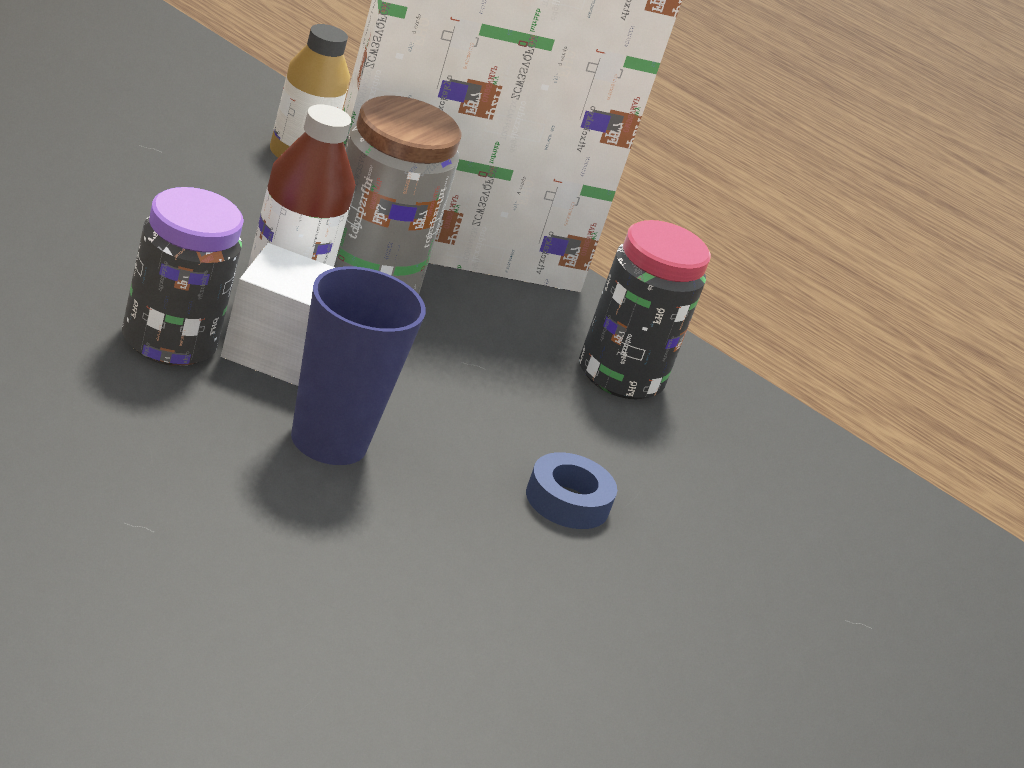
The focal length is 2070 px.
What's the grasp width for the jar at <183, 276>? 0.06 meters
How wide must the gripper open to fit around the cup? 0.06 meters
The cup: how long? 0.13 meters
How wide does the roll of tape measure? 0.06 meters
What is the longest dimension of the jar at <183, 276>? 0.12 meters
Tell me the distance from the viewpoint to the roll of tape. 1.35 meters
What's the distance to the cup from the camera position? 1.29 meters
